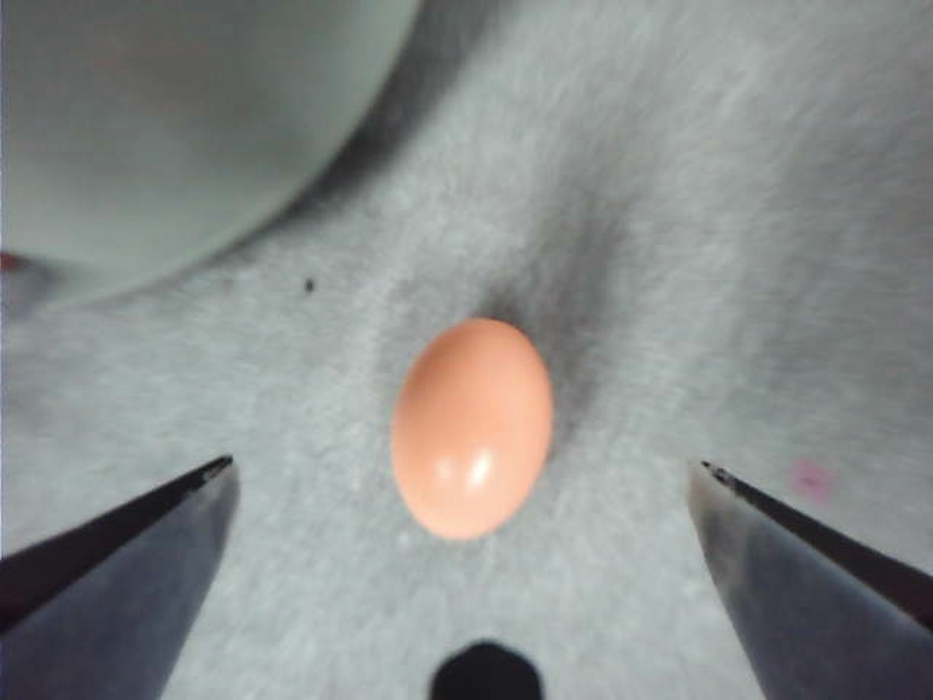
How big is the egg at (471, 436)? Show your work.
Real span: about 5.7 cm
Opposite edges: (471, 320), (471, 537)
Apparent span = 537 - 320 = 217 px
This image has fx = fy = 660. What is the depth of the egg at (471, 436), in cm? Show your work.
Distance from the camera = focal length * real span / apparent span = 660 * 5.7 / 217 = 17.3 cm
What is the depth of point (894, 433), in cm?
18.3
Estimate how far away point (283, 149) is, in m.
0.17
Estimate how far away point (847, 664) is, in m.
0.09
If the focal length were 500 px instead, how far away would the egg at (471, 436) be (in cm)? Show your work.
Distance from the camera = focal length * real span / apparent span = 500 * 5.7 / 217 = 13.1 cm
